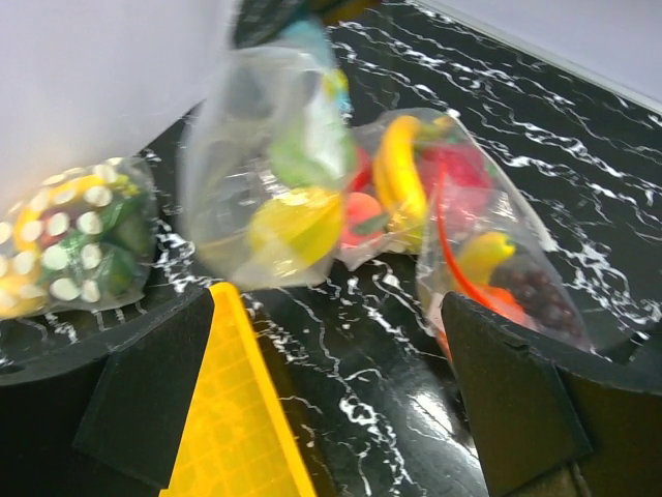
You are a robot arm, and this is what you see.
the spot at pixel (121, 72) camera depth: 55.8 centimeters.
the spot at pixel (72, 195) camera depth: 49.3 centimeters.
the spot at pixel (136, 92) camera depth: 58.9 centimeters.
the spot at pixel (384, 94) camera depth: 62.8 centimeters.
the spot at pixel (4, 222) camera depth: 50.1 centimeters.
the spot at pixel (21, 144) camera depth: 51.9 centimeters.
